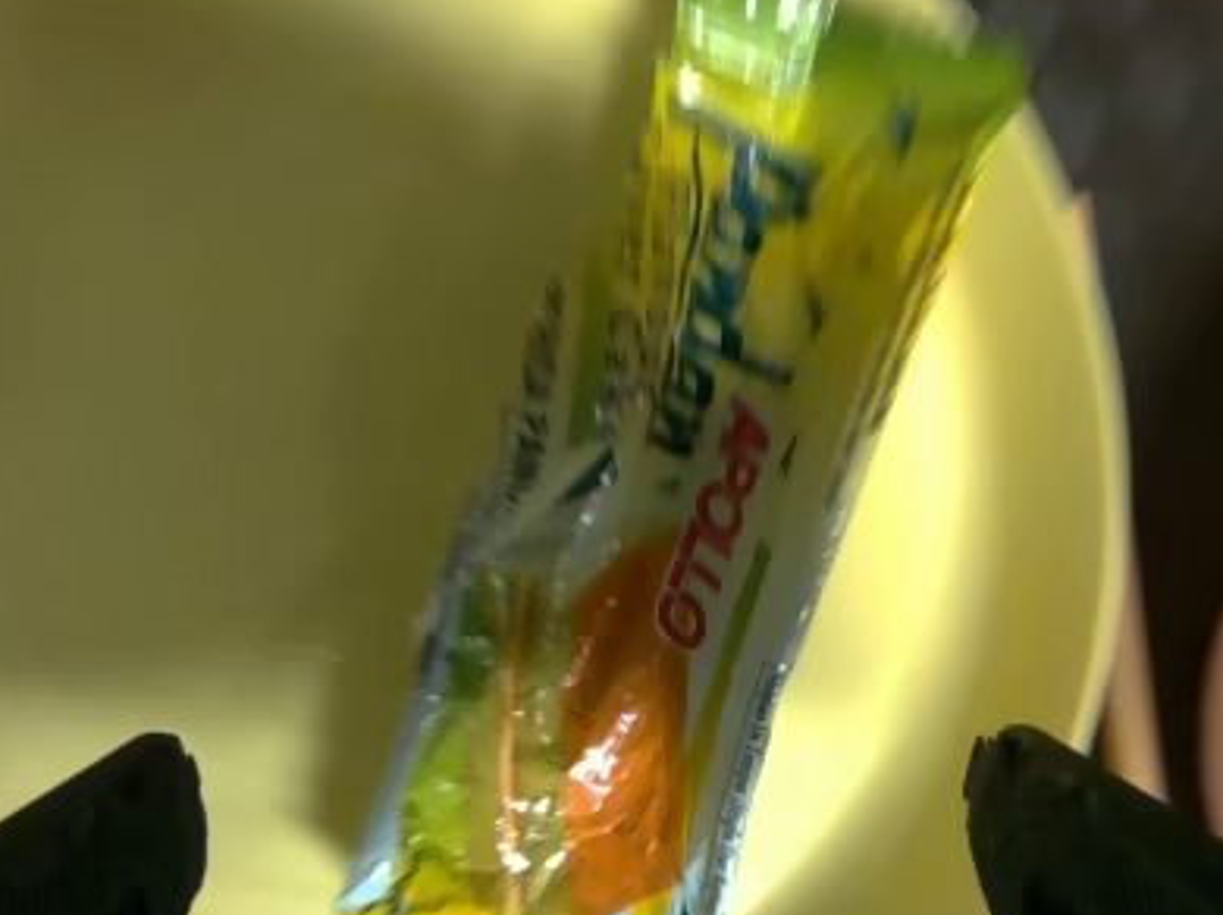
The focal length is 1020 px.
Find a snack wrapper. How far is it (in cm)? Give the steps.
Location: (713, 349)
Opposite edges: (502, 451), (825, 563)
Size in the image = √((825 − 502)² + (563 − 451)²) = 342 px
True size ≈ 4.3 cm
Distance = focal length × true size ÷ size in the image = 1020 × 4.3 ÷ 342 = 12.8 cm
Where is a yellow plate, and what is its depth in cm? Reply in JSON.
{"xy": [86, 173], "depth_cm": 12.9}
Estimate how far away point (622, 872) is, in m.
0.130
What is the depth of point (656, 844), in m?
0.130
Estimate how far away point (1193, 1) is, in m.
0.157
